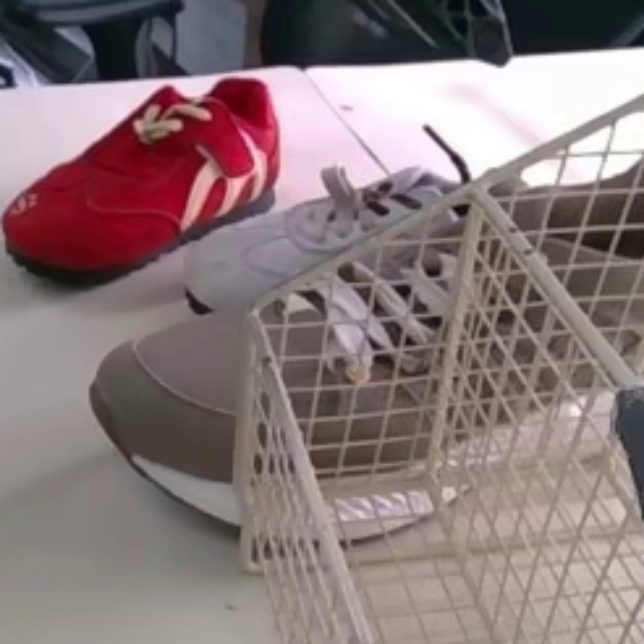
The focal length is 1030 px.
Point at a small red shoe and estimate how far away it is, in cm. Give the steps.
Pixel: (187, 168)
Edge pixels: (118, 128), (172, 247)
Apparent span = √((172 − 118)² + (247 − 128)²) = 131 px
True span ≈ 6.8 cm
Distance = focal length × true span / apparent span = 1030 × 6.8 / 131 = 53.5 cm
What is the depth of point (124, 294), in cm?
49.0
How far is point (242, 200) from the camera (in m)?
0.529
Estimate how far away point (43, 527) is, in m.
0.367
